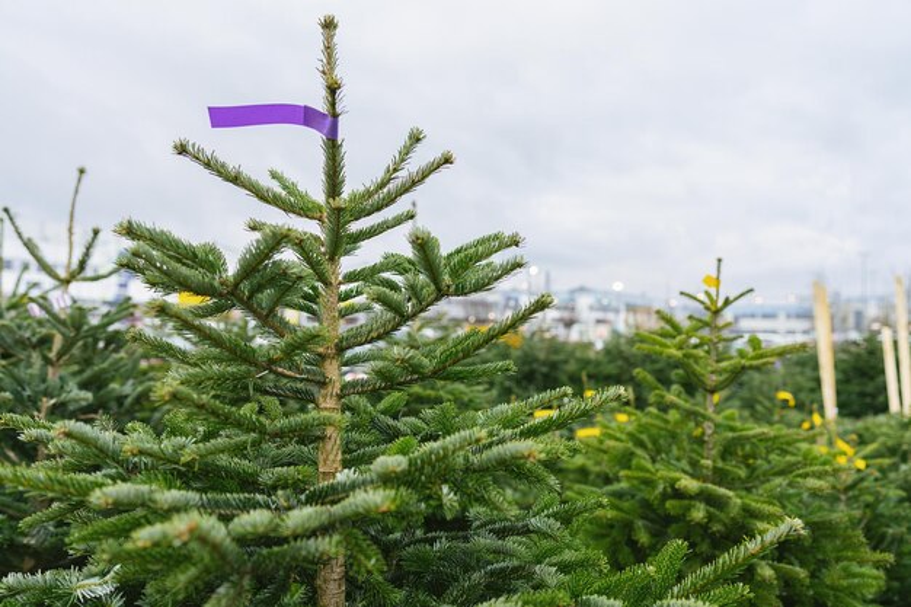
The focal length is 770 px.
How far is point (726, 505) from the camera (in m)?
2.024
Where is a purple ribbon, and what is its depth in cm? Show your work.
Position in the image: (275, 117)
Opposite edges: (208, 112), (338, 121)
Apparent span = sqrt((338 - 208)^2 + (121 - 112)^2) = 130 px
Real span ≈ 23.7 cm
Depth = focal length * real span / apparent span = 770 * 23.7 / 130 = 140.4 cm
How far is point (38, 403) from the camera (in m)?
2.191
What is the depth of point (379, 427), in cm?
156.7
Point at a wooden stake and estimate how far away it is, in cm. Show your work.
Position in the image: (825, 351)
Opposite edges: (817, 281), (831, 421)
Apparent span = sqrt((831 - 817)^2 + (421 - 281)^2) = 141 px
Real span ≈ 63.2 cm
Depth = focal length * real span / apparent span = 770 * 63.2 / 141 = 345.1 cm
